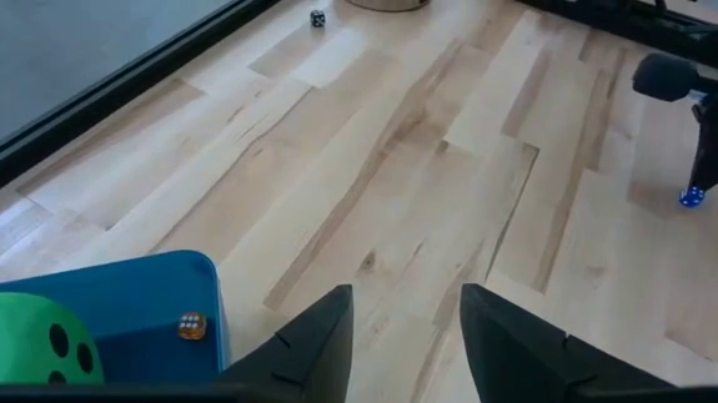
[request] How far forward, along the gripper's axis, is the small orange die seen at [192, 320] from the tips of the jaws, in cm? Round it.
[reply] About 12 cm.
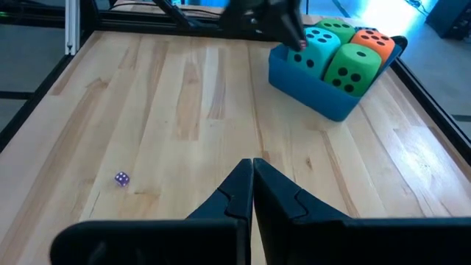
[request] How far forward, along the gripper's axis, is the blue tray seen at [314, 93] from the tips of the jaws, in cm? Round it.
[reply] About 33 cm.
